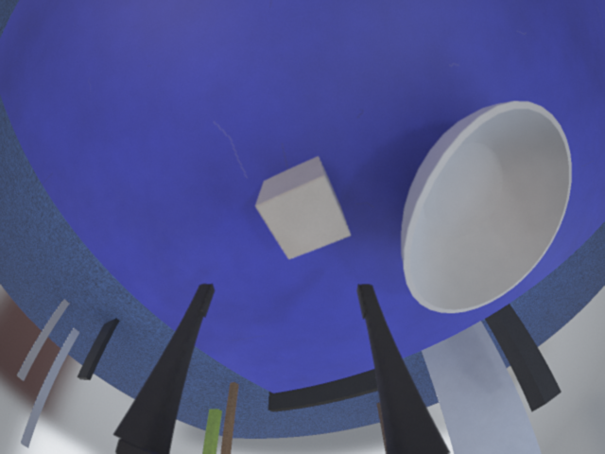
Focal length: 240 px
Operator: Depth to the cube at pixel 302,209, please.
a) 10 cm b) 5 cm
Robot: a
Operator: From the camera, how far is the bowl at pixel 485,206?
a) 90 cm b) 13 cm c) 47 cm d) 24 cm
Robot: b
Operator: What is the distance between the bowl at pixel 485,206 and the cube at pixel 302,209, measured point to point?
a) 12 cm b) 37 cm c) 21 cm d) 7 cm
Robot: a
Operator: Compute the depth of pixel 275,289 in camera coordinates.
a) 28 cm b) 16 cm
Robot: b
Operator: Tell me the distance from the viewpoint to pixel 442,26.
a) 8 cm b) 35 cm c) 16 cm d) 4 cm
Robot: a
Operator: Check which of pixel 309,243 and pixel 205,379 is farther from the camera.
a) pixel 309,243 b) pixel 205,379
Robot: b
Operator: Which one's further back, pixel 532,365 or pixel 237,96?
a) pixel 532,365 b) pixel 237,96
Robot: a
